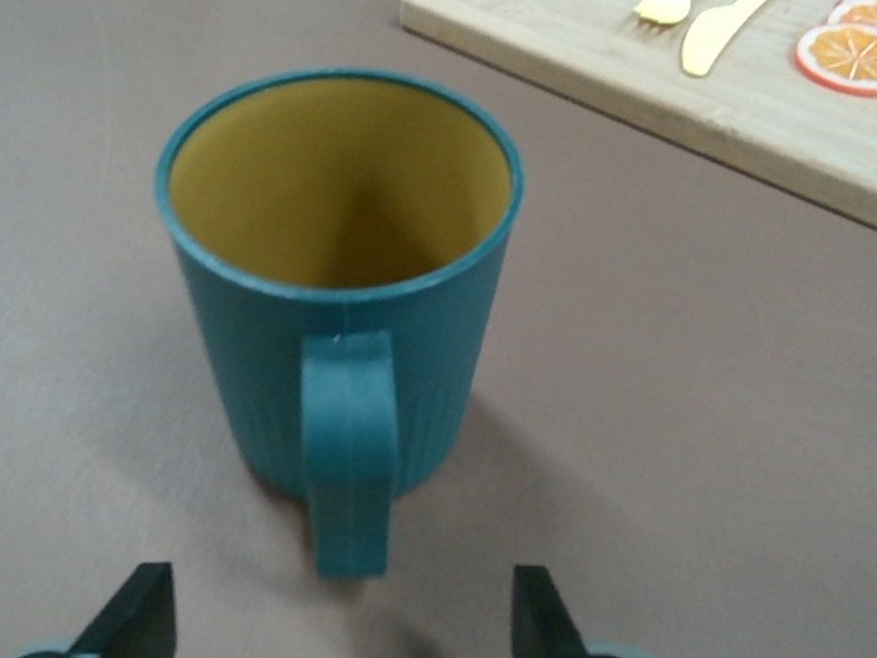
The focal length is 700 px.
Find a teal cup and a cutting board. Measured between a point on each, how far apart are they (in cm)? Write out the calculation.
Teal cup: at (338, 205), depth ≈ 21.2 cm
Cutting board: at (537, 8), depth ≈ 38.8 cm
Difference across the image ≈ 17.9 cm
Depth difference = 38.8 - 21.2 = 17.6 cm
Distance = √(difference across the image² + depth difference²) = √(17.9² + 17.6²) = 25.1 cm
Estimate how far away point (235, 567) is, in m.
0.195
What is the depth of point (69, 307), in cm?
25.6
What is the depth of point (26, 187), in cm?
30.0
